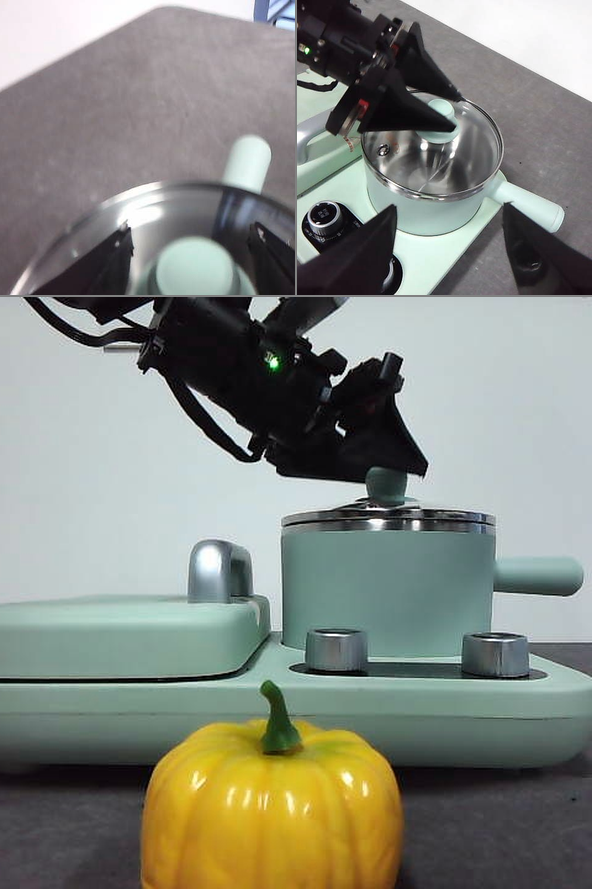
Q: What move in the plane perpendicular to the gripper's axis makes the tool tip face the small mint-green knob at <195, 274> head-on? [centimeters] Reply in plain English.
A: Roughly 0.0 centimetres to the right and 0.6 centimetres down.
